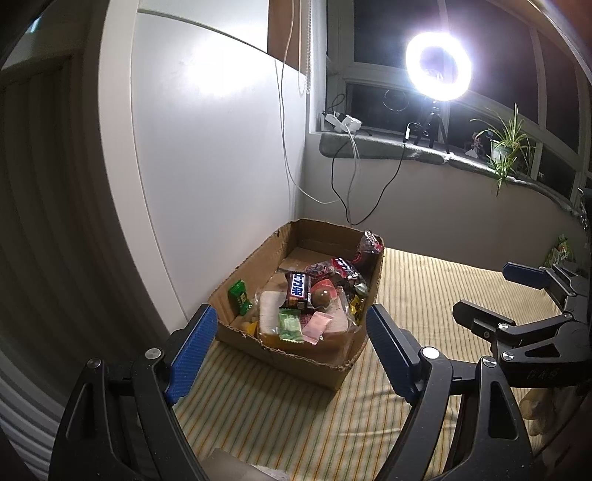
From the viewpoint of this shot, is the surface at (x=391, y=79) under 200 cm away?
Yes
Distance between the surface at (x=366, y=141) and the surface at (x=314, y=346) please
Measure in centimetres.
63.5
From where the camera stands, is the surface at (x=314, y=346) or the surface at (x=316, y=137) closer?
surface at (x=314, y=346)
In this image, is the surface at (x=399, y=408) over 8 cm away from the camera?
Yes
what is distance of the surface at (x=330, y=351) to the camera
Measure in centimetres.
24.5
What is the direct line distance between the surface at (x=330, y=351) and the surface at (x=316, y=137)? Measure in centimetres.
65.1
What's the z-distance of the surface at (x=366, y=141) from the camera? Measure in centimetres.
64.0
